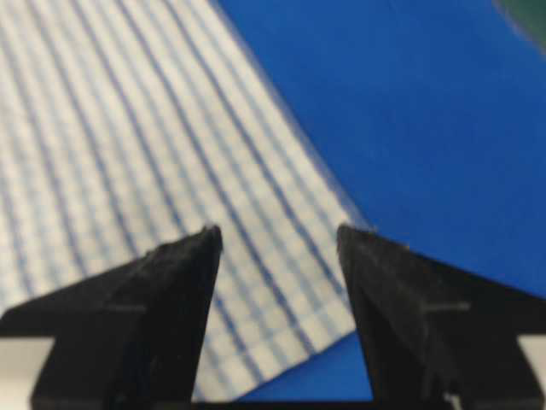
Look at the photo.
- is point x=479, y=262 closer than 59 cm to the camera
- Yes
- Which is nearer to us in this shot, point x=274, y=128 or point x=264, y=374?
- Point x=264, y=374
- Is it the case that point x=334, y=60 is closer to the camera than point x=539, y=216?
- No
